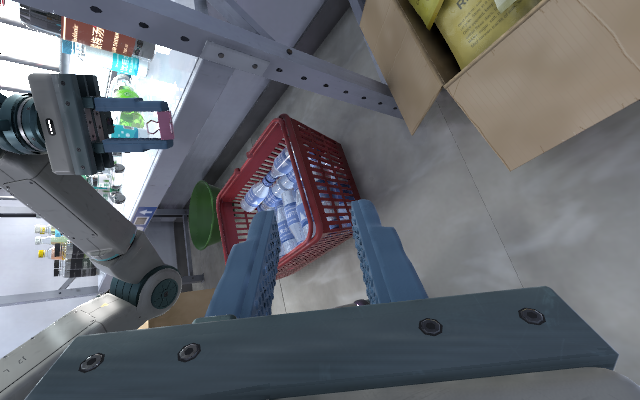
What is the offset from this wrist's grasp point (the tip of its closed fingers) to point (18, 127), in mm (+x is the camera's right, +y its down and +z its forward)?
(-325, -90, 192)

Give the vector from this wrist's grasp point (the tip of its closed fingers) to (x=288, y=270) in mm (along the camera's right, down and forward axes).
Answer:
(-95, 207, 849)

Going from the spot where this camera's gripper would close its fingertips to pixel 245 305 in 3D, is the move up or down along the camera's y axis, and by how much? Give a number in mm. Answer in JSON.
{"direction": "down", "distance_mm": 21}

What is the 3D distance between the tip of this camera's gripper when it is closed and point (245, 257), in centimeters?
5.0

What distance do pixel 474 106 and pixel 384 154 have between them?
0.36 metres

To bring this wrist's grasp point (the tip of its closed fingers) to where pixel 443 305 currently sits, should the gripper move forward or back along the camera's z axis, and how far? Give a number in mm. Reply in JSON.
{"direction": "back", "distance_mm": 91}

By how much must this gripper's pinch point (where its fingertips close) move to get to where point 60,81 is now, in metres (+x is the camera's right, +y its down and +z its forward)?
(-0.273, -0.137, 0.184)

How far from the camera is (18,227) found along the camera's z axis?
1.64 metres

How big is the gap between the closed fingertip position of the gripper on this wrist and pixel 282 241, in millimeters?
784

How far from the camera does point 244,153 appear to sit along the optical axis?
4.885 ft

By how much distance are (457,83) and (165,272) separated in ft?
1.95

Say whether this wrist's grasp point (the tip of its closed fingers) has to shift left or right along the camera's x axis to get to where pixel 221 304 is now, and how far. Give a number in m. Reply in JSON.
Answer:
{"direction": "left", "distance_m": 0.028}

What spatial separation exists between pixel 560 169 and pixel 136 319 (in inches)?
30.30

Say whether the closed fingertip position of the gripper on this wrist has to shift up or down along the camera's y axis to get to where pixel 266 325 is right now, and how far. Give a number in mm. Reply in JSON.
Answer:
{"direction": "down", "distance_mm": 17}

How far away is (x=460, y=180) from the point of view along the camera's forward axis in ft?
2.24

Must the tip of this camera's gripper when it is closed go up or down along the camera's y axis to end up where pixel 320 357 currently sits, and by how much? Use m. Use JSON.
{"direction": "down", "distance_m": 0.019}

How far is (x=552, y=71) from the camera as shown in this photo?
42.2cm

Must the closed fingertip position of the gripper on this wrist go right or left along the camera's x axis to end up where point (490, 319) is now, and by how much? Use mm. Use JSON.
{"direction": "right", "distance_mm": 38}

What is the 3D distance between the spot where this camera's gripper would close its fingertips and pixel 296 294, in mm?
1021

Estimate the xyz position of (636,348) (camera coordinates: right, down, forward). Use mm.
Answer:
(454, 213, 469)
